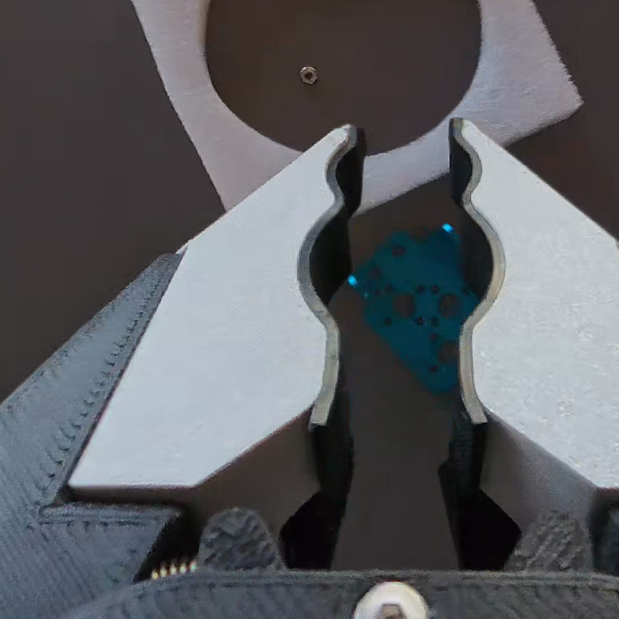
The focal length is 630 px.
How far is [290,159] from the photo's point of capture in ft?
0.64

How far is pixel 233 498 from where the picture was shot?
72 millimetres

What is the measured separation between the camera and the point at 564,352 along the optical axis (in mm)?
77

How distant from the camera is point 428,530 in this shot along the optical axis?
0.21 m

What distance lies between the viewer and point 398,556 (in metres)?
0.21

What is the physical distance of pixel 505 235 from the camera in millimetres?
94

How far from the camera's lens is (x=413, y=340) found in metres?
0.20

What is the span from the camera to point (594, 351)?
0.249 ft

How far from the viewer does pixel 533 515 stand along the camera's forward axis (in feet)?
0.24
